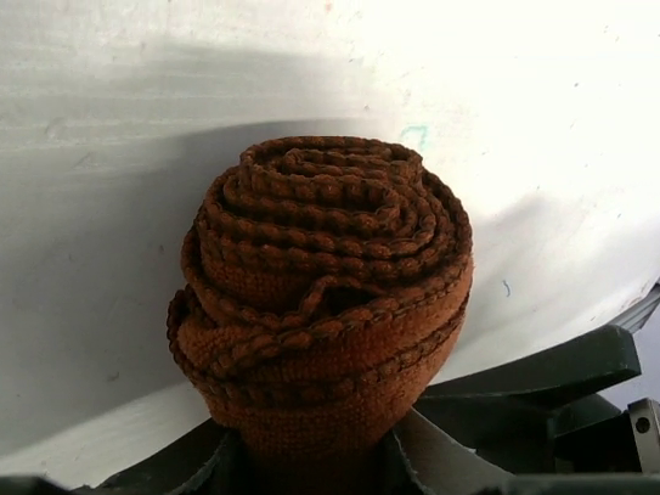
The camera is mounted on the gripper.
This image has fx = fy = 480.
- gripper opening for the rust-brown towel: 5.4 centimeters
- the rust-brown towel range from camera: 8.1 centimeters
